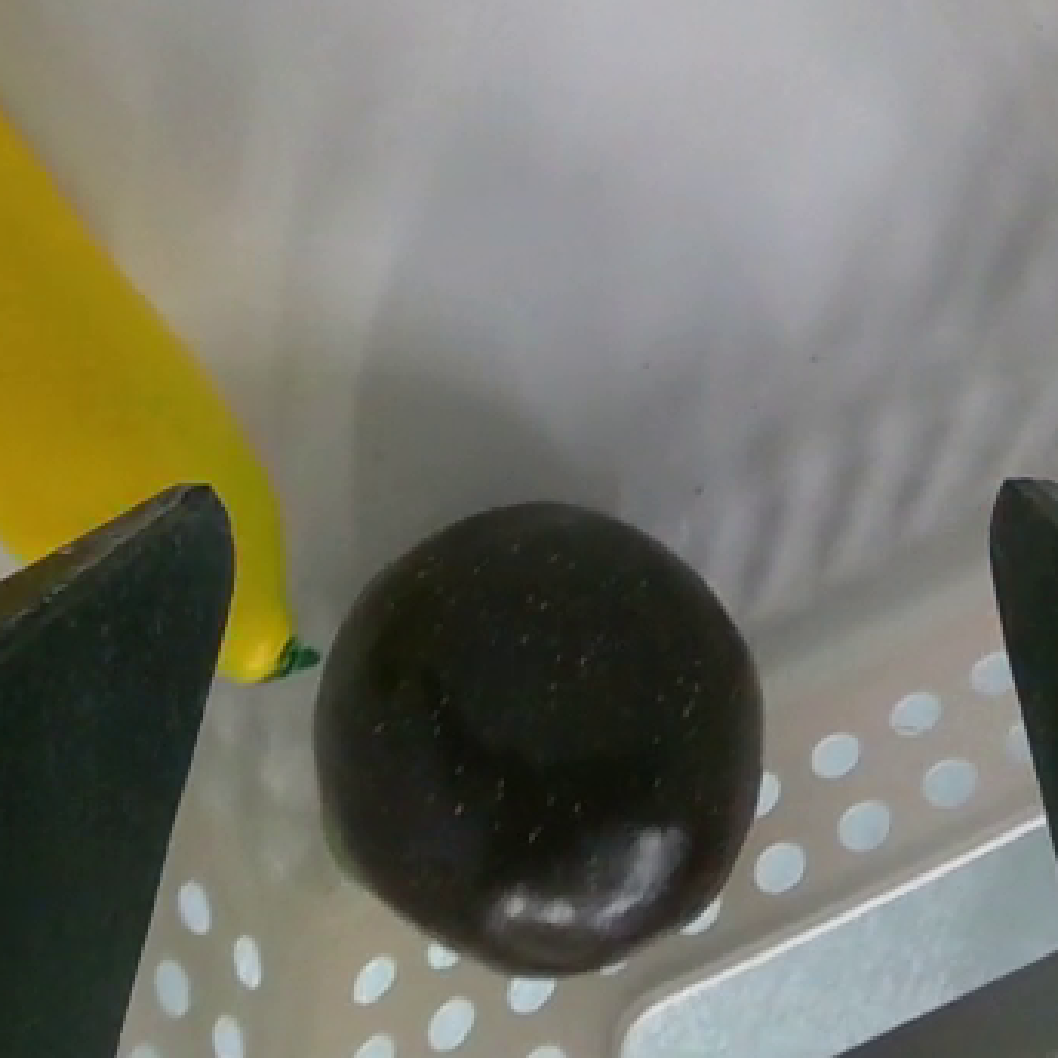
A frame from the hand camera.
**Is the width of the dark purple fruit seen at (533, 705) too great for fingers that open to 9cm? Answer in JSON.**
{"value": false}

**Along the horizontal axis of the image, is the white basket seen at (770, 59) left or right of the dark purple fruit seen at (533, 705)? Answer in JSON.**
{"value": "right"}

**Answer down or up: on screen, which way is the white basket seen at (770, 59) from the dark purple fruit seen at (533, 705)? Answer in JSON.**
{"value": "up"}

